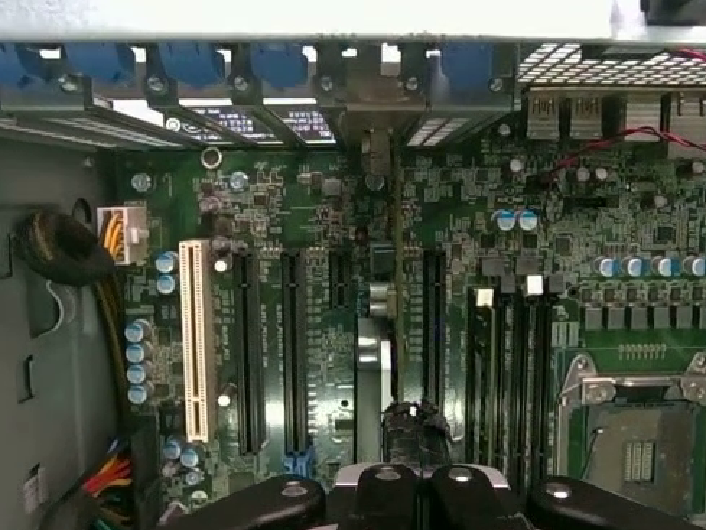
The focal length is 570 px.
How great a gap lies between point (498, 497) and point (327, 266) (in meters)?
0.160

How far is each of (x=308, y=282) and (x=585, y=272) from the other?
12.3 centimetres

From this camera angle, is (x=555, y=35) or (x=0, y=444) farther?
(x=0, y=444)

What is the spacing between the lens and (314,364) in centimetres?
25.5

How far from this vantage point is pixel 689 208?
243 millimetres

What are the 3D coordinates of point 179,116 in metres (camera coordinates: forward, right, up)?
(0.153, -0.046, 0.040)

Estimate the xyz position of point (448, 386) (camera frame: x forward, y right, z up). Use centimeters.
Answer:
(25.4, 4.3, -5.4)

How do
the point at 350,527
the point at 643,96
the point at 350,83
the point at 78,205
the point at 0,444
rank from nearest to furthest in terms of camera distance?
the point at 350,527 → the point at 350,83 → the point at 0,444 → the point at 643,96 → the point at 78,205

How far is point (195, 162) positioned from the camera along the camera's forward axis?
0.808ft

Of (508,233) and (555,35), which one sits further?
(508,233)

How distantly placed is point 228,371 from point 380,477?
158 millimetres

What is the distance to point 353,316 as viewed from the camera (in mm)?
252

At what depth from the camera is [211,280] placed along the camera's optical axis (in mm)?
248

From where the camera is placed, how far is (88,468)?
0.776 feet

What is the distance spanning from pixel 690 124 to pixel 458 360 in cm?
13.5

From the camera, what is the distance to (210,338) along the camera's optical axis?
0.813ft

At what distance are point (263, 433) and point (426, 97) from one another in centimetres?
17.8

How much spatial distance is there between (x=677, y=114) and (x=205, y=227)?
19.7 cm

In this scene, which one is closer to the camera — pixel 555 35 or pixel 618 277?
pixel 555 35

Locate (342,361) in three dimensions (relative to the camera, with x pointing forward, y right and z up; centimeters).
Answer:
(25.5, -0.4, -4.3)

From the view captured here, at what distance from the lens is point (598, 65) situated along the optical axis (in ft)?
0.573

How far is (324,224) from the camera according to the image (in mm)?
248

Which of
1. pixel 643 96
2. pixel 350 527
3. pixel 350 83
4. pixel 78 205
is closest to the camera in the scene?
pixel 350 527
